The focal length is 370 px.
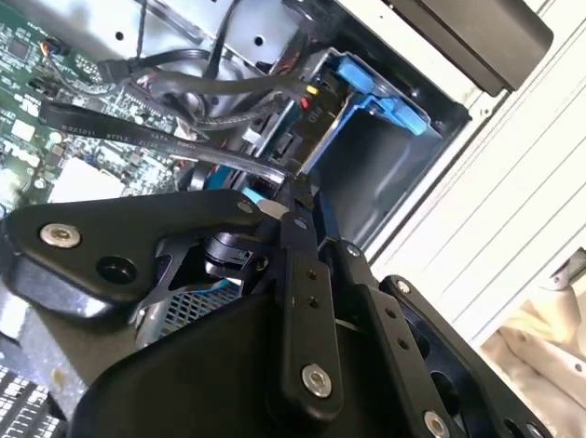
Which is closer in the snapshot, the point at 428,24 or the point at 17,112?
the point at 428,24

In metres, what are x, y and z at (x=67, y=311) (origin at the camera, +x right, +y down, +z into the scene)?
(-0.040, 0.016, 0.064)

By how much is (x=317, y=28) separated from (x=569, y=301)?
79.4 centimetres

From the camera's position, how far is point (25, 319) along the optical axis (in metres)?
0.06

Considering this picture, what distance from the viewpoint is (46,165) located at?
11.30 inches

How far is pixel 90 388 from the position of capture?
5.5 cm

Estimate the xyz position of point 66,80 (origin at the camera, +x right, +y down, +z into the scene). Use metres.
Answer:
(-0.166, -0.102, 0.267)

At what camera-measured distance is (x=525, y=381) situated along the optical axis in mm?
586

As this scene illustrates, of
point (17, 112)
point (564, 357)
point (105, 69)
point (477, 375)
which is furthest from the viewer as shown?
point (564, 357)

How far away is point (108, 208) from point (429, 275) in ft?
1.19

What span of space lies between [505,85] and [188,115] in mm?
220

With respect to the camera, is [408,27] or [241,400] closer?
[241,400]

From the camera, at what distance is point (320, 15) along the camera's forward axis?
0.16 meters

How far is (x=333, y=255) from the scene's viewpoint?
4.83 inches

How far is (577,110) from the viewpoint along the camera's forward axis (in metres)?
0.34

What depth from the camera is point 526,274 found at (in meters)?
0.40

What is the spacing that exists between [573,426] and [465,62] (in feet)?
1.84

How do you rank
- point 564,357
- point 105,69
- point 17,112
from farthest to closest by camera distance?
point 564,357 → point 17,112 → point 105,69

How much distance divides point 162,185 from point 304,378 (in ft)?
0.89

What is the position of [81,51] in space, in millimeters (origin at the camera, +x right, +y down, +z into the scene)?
(-156, -124, 269)

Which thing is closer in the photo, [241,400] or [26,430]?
[241,400]

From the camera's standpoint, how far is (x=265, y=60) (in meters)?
0.21

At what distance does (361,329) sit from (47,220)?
7.2 cm
